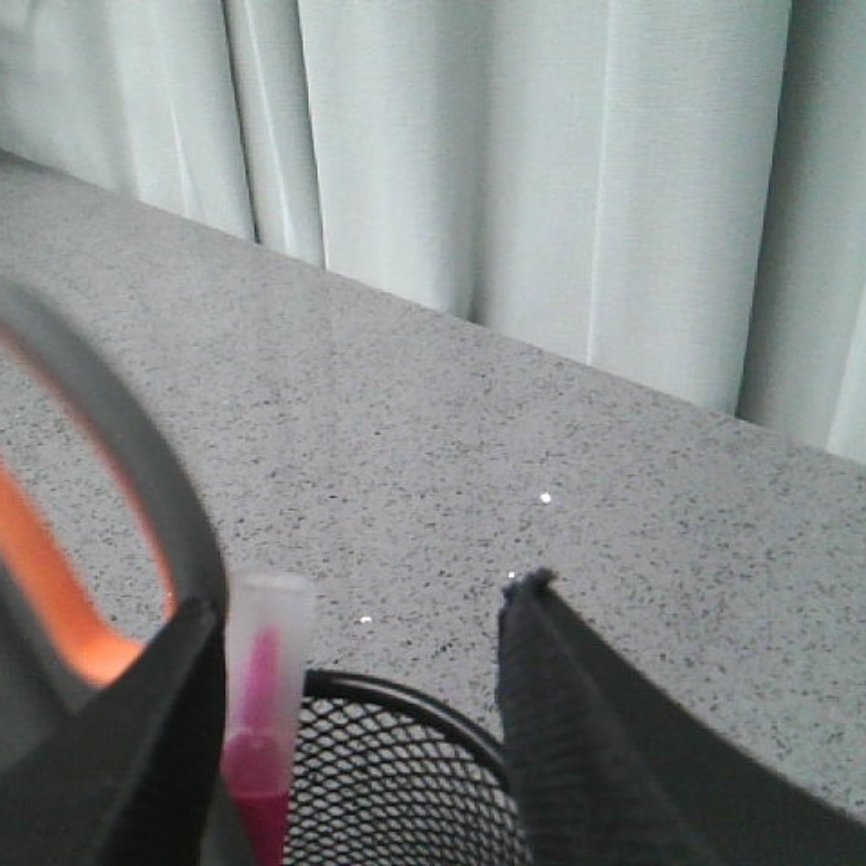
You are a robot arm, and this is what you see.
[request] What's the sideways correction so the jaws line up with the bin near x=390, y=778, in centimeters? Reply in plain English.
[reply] Estimate: 0.4 cm to the right.
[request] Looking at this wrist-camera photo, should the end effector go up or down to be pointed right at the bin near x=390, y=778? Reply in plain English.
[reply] That's a move down.
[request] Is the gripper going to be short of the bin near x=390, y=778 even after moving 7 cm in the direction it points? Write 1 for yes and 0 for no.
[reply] 0
